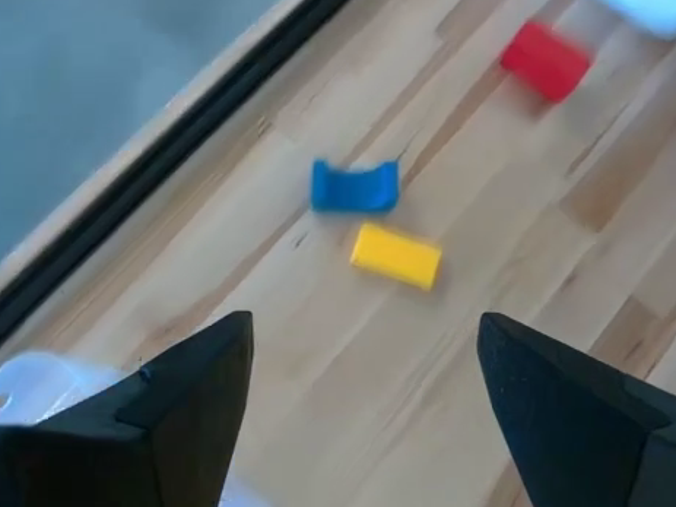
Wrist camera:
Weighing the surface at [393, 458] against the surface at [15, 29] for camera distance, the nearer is the surface at [393, 458].
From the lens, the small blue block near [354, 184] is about 13.9 inches away.
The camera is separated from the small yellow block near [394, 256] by 13.4 inches.
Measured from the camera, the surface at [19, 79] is 51.9 inches away.
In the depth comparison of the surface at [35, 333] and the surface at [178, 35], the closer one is the surface at [35, 333].
